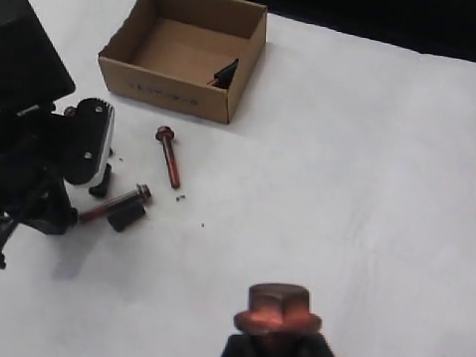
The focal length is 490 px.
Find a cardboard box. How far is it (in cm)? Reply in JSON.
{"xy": [184, 51], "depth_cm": 60.2}
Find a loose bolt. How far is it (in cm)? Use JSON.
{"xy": [167, 156], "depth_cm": 51.9}
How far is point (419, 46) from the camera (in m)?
0.655
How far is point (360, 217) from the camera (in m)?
0.499
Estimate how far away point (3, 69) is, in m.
0.287
